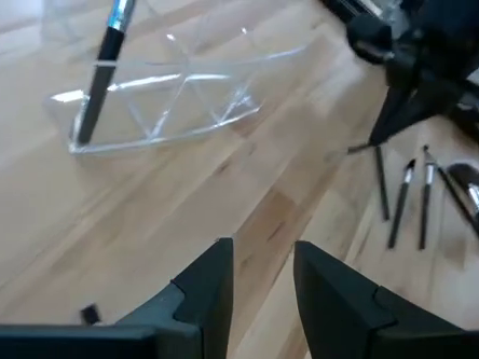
**Question:** Suppose the camera were aimed squarely at the thin dark-handled makeup brush near (86, 127). Which way, right or left, should it pan to center the thin black-handled makeup brush near (412, 163)?
A: left
B: right
**Answer:** B: right

**Question:** Would a stick that only spans the distance from the camera to the thin dark-handled makeup brush near (86, 127) be long enough to touch the thin black-handled makeup brush near (412, 163) from the camera?
A: yes
B: no
**Answer:** B: no

**Question:** Tapping the thin black-handled makeup brush near (412, 163) on its left edge sends it which way, toward the centre or away from the centre of the image?
A: away from the centre
B: toward the centre
**Answer:** A: away from the centre

**Question:** If pixel size alone were used to judge real size, would that method underestimate or overestimate the thin dark-handled makeup brush near (86, 127) relative to the thin black-handled makeup brush near (412, 163)?
A: overestimate
B: underestimate
**Answer:** A: overestimate

